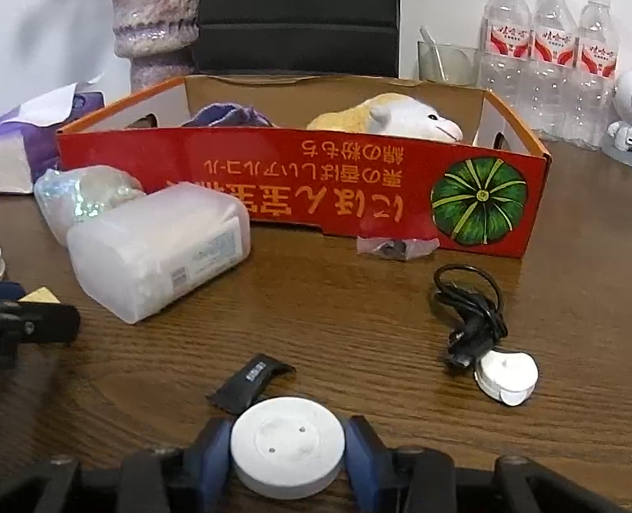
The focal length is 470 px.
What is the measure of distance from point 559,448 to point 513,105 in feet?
1.755

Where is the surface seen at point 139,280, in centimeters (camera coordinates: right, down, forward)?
(-8.1, 1.0, 20.9)

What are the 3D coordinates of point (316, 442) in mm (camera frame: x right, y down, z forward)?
(0, 57, 136)

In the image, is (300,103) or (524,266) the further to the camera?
(300,103)

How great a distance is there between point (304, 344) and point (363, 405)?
0.044 meters

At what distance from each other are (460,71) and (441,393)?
0.537 meters

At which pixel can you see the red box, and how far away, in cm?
(306, 177), 28.1 cm

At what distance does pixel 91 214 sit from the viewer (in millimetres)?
257

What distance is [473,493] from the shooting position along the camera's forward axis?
0.084 m

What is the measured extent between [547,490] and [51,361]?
212mm

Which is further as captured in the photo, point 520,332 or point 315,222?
point 315,222

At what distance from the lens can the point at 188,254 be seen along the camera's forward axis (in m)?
0.228

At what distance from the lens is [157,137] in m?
0.281

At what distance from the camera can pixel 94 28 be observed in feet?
2.296

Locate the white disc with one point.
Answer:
(288, 454)

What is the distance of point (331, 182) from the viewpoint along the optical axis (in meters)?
0.279

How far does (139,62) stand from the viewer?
602 millimetres

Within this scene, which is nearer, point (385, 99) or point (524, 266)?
point (524, 266)

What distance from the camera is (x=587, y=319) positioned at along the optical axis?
0.235 m
